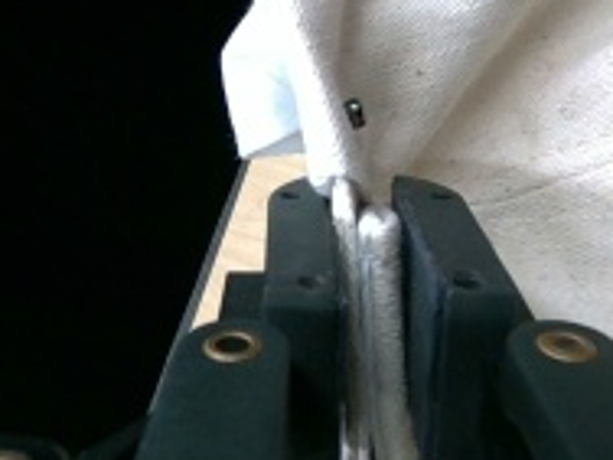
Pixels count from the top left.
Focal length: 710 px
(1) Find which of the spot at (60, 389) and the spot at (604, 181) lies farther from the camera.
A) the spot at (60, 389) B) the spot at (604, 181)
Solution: A
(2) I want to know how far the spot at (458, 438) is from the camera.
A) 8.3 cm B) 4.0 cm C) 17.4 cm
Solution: A
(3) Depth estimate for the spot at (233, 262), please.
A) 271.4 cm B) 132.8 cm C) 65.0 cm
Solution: C
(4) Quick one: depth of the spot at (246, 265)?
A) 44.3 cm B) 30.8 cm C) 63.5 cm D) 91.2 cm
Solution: C
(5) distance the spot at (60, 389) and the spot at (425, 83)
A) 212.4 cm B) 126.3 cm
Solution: B
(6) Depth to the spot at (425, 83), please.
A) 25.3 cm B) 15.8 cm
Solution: B
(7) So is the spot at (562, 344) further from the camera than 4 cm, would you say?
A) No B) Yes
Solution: B
